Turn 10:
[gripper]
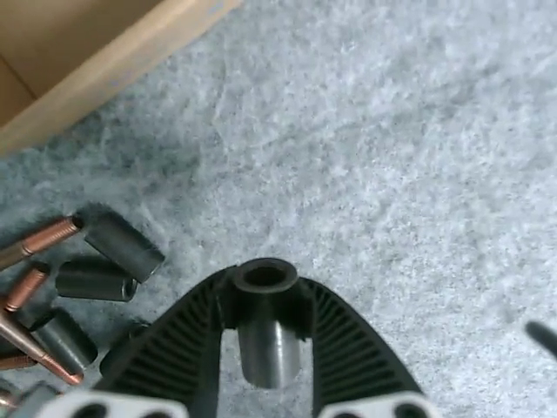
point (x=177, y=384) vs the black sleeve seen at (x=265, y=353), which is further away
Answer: Of point (x=177, y=384) and the black sleeve seen at (x=265, y=353), the one with the larger depth is the black sleeve seen at (x=265, y=353).
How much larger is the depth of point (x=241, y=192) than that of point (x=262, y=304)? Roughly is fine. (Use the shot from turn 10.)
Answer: Subtracting the depth of point (x=262, y=304) from that of point (x=241, y=192) gives 3 inches.
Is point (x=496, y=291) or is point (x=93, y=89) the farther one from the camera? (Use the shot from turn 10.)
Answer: Out of point (x=496, y=291) and point (x=93, y=89), the one further from the camera is point (x=496, y=291).
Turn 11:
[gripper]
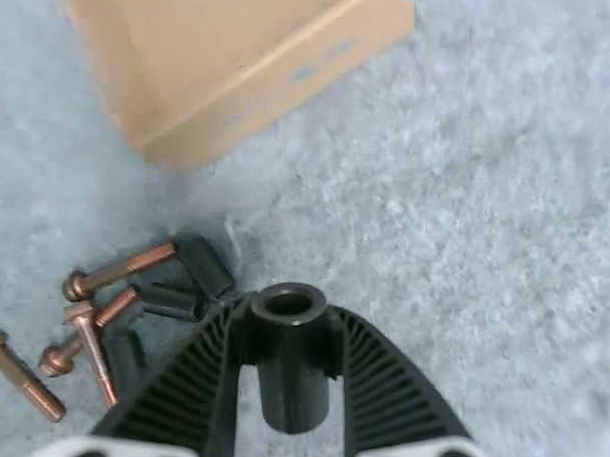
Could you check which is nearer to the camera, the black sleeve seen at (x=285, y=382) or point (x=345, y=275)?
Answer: Between point (x=345, y=275) and the black sleeve seen at (x=285, y=382), the nearer to the camera turns out to be the black sleeve seen at (x=285, y=382).
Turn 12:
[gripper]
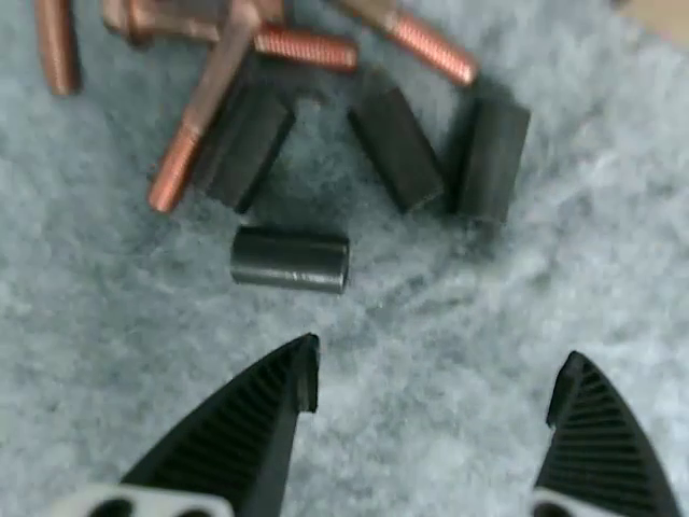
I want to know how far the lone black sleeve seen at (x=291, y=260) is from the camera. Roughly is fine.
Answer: The distance from the camera to the lone black sleeve seen at (x=291, y=260) is 6 inches.
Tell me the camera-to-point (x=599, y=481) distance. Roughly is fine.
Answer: From the viewpoint of this photo, point (x=599, y=481) is 3 inches away.
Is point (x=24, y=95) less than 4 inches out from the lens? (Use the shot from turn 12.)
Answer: No.
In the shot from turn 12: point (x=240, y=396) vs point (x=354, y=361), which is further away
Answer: Comparing how far point (x=240, y=396) and point (x=354, y=361) are from the camera, the farther is point (x=354, y=361).
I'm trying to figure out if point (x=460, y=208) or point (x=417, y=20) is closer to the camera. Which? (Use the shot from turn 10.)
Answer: Out of point (x=460, y=208) and point (x=417, y=20), closest to the camera is point (x=417, y=20).
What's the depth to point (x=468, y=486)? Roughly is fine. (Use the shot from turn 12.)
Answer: From where the picture was taken, point (x=468, y=486) is about 6 inches away.
